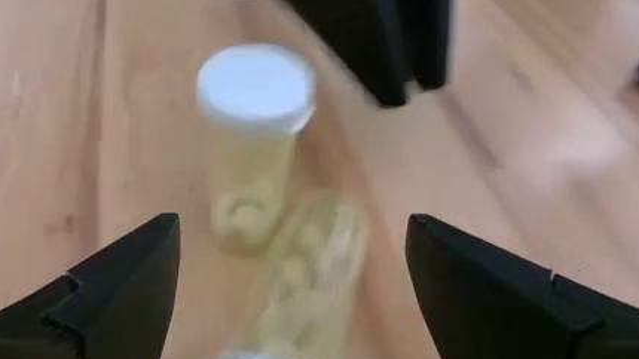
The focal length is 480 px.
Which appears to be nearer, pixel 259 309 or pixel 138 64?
pixel 259 309

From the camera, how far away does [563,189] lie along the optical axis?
187 millimetres

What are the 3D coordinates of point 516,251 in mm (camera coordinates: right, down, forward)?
(62, 23, 166)

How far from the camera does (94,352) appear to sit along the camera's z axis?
0.197 feet

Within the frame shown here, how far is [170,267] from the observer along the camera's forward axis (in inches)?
3.71

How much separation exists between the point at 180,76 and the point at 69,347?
0.517 ft

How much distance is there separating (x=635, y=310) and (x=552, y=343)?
1.3cm

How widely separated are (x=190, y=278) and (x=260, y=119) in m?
0.062

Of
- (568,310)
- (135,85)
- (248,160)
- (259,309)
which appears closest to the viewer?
(568,310)

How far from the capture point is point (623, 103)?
0.742 ft

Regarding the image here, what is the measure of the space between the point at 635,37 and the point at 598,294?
0.241 meters

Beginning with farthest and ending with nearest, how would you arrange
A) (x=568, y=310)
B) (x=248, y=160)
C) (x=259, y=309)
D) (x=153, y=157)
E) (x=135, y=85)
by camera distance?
(x=135, y=85) > (x=153, y=157) > (x=259, y=309) > (x=248, y=160) > (x=568, y=310)

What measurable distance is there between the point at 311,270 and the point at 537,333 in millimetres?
84

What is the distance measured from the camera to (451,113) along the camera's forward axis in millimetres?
205

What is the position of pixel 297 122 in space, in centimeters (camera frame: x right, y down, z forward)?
(-0.5, -1.3, 10.8)

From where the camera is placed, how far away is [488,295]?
0.082 metres

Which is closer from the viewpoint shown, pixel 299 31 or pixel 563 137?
pixel 563 137

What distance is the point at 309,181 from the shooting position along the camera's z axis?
0.559ft

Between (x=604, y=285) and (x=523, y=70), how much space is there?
0.107 meters

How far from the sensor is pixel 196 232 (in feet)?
0.493

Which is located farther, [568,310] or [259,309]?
[259,309]

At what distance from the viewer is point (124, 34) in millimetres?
207

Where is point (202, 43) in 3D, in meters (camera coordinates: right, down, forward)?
(-0.053, -0.062, 0.211)
